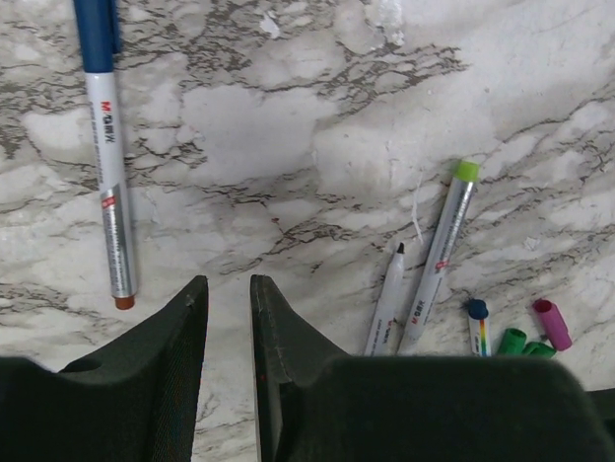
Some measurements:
Suppose the blue pen cap at (108, 47) and the magenta cap at (549, 314) traded spots. Would the blue pen cap at (108, 47) then be farther from the camera than the magenta cap at (549, 314)? yes
Which horizontal direction in the image must a gripper holding the blue pen cap at (108, 47) go to deliver it to the magenta cap at (549, 314), right or left? right
Would choosing the magenta cap at (549, 314) be an error if the request was for whichever of the magenta cap at (549, 314) and the blue pen cap at (108, 47) is further right in the image? no
If I tell someone to run a cable straight from the camera to one object, which needs more cable, the blue pen cap at (108, 47) or the magenta cap at (549, 314)? the magenta cap
